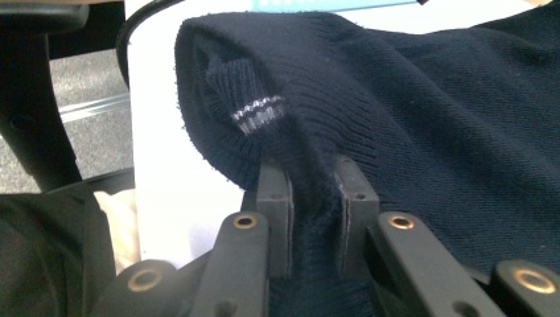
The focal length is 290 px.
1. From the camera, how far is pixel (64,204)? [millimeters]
Somewhere near 288 mm.
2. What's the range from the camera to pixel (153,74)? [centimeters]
Around 27.2 cm.
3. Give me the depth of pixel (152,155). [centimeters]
Pixel (152,155) sits about 21.2 cm away.
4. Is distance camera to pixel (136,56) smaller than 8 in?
no
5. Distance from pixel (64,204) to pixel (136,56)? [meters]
Just about 0.167 m.
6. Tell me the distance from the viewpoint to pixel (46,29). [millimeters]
Around 277 mm.
